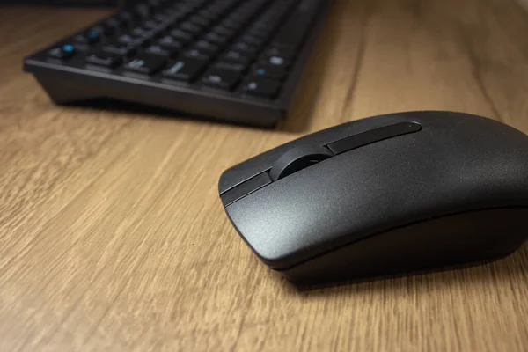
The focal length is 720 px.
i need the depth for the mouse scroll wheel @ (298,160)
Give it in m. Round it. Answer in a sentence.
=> From the viewpoint of this photo, the mouse scroll wheel @ (298,160) is 0.19 m away.
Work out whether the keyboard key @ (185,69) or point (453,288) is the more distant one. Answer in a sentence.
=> Looking at the keyboard key @ (185,69) and point (453,288), the one further back is the keyboard key @ (185,69).
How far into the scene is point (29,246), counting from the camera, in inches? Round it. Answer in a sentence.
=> In camera coordinates, point (29,246) has a depth of 7 in.
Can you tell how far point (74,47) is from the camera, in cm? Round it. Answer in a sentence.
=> The estimated depth of point (74,47) from the camera is 26 cm.
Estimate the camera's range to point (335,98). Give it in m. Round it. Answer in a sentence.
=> Along the camera's viewing axis, point (335,98) is 0.27 m out.
